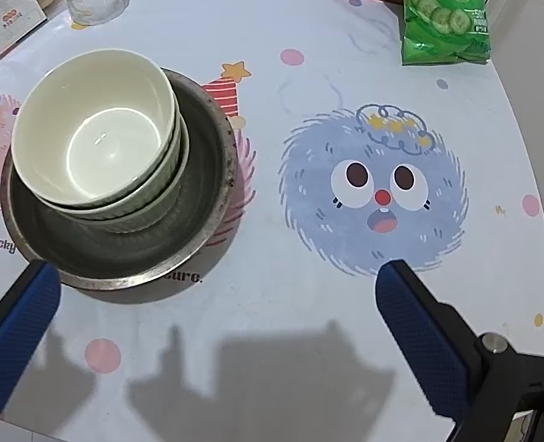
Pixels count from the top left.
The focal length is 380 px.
From the camera's point of view, which is nearer: point (500, 135) or point (314, 226)?
a: point (314, 226)
b: point (500, 135)
a
Tell me the distance from the viewpoint to point (433, 60).
a: 37.5 cm
b: 166.9 cm
c: 79.1 cm
d: 352.0 cm
a
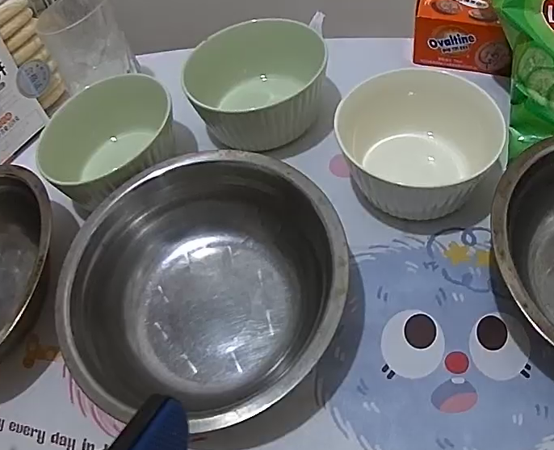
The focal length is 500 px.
From the camera's point of view, which is nearer: point (197, 212) or point (358, 401)?
a: point (358, 401)
b: point (197, 212)
a
Tell me the distance from the viewpoint to point (220, 226).
a: 35.5 cm
b: 17.5 cm
a
